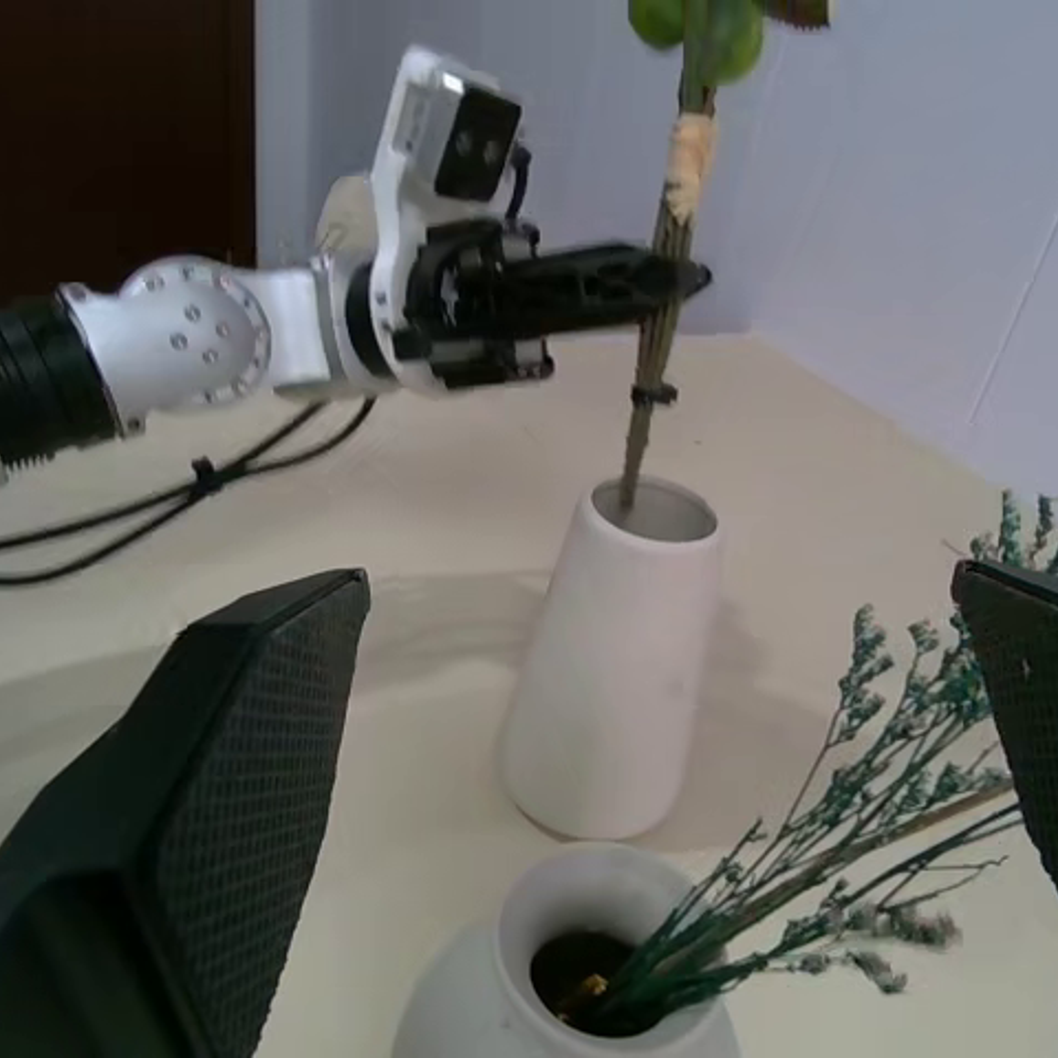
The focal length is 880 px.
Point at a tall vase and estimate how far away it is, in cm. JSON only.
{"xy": [594, 754], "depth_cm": 33.4}
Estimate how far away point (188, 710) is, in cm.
6.7
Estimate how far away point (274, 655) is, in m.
0.075
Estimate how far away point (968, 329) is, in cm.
78.6
